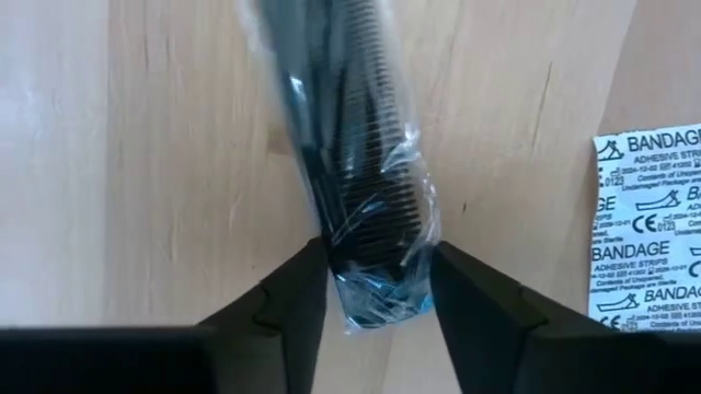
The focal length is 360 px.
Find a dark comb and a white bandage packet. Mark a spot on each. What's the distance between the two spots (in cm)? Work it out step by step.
Dark comb: at (367, 186), depth ≈ 9.6 cm
White bandage packet: at (646, 220), depth ≈ 10.7 cm
Offset across the image ≈ 8.6 cm
Depth offset = 10.7 - 9.6 = 1.1 cm
Distance = √(offset across the image² + depth offset²) = √(8.6² + 1.1²) = 8.7 cm
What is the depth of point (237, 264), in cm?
11.0
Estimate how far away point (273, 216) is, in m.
0.107
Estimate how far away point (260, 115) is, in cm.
10.0
